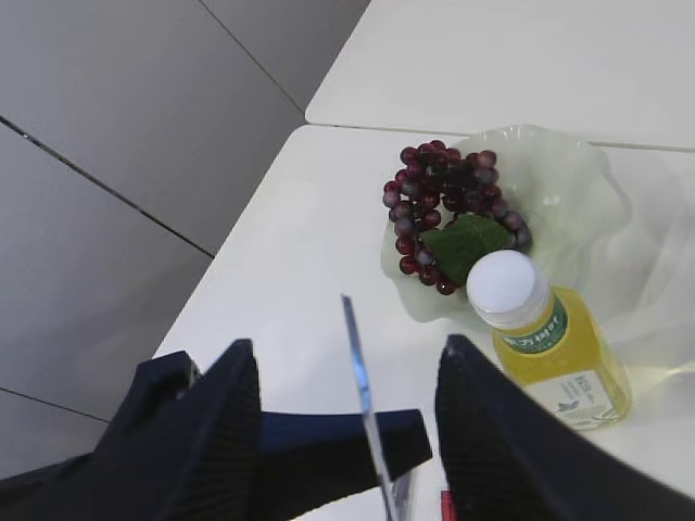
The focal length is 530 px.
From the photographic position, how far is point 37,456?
104.4 cm

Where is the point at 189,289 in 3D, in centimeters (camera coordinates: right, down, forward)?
(-36.2, 11.2, 120.4)

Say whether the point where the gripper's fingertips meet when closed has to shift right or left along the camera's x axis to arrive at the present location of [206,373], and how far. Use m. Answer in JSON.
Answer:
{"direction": "left", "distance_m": 0.025}

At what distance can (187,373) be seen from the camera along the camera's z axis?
0.607ft

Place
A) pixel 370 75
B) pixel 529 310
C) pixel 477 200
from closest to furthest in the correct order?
1. pixel 529 310
2. pixel 477 200
3. pixel 370 75

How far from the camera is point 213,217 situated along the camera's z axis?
1.215 metres

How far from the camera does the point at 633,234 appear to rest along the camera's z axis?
471 mm

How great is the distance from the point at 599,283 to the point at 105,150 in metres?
0.901

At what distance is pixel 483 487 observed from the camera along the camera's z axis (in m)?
0.088

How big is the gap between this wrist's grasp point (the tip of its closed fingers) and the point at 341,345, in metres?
0.476

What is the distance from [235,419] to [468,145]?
504 millimetres

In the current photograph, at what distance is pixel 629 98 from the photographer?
21.35 inches

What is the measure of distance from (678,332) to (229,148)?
0.995 metres

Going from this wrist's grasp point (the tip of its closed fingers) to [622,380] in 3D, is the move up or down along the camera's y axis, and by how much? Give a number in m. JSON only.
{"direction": "down", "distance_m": 0.077}

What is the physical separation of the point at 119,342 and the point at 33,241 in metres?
0.276

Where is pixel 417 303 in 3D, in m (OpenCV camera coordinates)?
(0.064, 0.061, 0.507)

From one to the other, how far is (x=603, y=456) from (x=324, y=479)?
0.115 metres

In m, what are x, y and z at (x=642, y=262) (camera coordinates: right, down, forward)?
(0.247, 0.019, 0.455)

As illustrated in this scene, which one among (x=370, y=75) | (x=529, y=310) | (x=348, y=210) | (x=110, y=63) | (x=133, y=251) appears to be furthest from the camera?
(x=133, y=251)

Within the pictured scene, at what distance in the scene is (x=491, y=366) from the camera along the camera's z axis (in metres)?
0.102

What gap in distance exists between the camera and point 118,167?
104.1cm

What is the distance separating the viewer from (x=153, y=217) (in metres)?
1.111

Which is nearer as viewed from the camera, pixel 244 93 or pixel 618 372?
pixel 618 372

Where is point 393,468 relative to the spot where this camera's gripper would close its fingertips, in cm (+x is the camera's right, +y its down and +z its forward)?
(1.5, 4.9, 5.4)

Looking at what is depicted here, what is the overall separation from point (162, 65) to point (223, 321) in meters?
0.609

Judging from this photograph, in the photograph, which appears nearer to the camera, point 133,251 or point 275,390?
point 275,390
